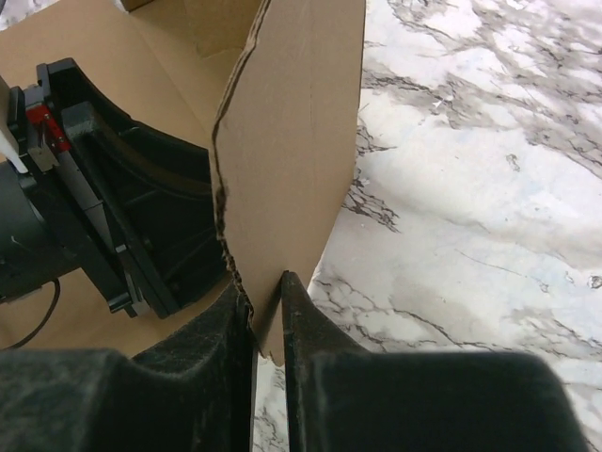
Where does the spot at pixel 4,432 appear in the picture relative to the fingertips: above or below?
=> below
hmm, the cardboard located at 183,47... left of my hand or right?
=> left
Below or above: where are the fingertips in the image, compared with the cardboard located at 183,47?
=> below
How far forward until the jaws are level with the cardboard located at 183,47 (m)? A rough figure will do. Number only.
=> 0.25
